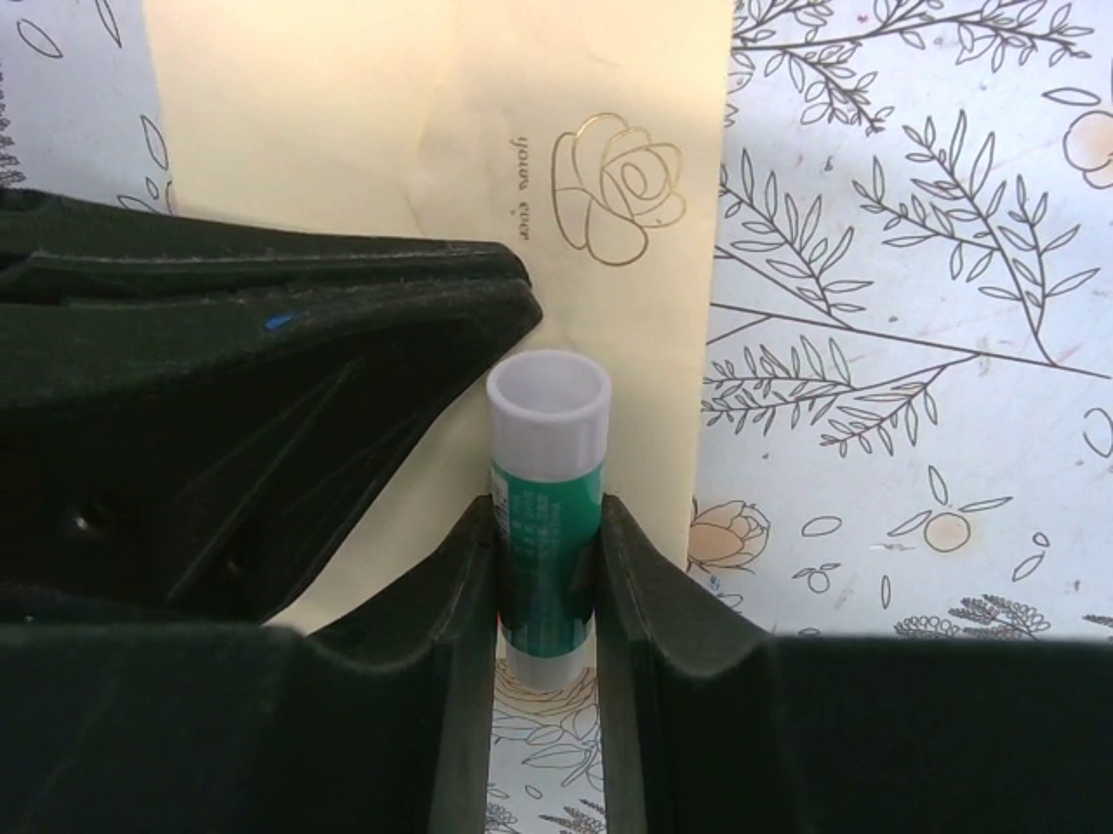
Now determine: the envelope or the glue stick, which is farther from the camera?
(A) the envelope
(B) the glue stick
A
Would the glue stick make it through a 2.9 cm-wide passage?
(A) Yes
(B) No
A
